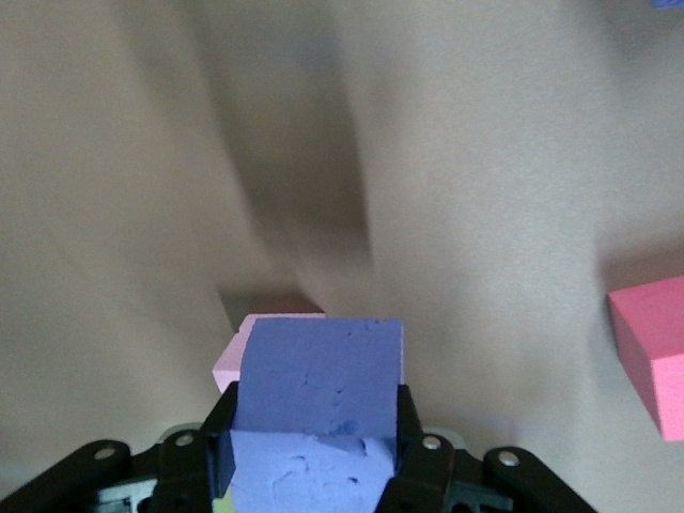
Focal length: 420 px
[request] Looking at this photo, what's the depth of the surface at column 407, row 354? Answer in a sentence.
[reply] I'd say 29.3 centimeters.
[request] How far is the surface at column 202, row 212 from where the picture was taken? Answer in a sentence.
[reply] I'd say 26.6 centimeters.
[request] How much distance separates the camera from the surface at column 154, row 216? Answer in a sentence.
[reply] I'd estimate 27.4 centimeters.
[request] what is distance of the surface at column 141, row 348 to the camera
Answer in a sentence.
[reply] I'd say 33.9 centimeters.
